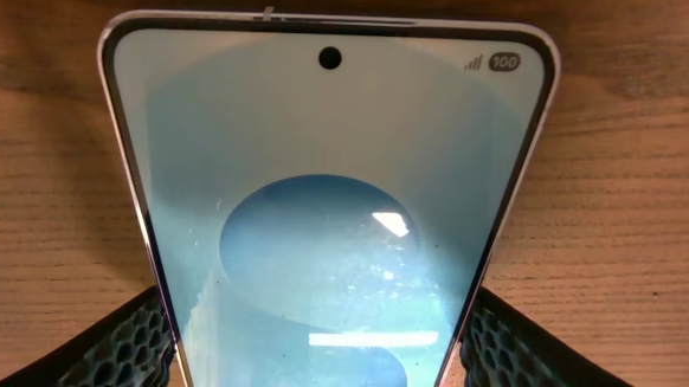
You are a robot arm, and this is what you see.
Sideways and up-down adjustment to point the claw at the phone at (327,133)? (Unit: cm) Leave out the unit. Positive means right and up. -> (0.3, 5.0)
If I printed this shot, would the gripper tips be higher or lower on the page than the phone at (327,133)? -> lower
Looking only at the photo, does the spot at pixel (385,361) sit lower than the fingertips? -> yes
